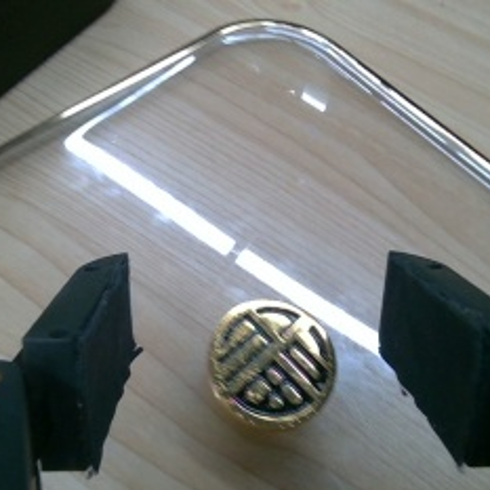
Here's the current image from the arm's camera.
What gripper opening do I need for the gold knob?
Options: 15 cm | 33 cm | 3 cm | 7 cm
3 cm
